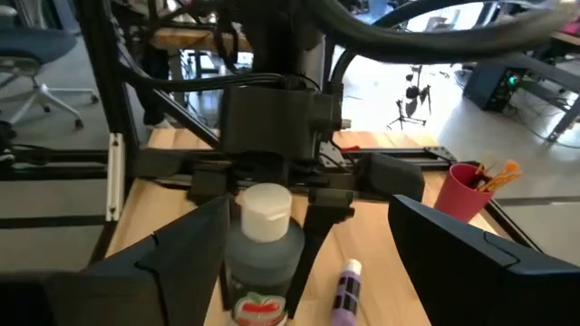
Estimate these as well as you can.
Distance, please: fingertips to the white cap at pixel (266,198). (in centimeters) Answer in JSON. -> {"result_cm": 5.3}
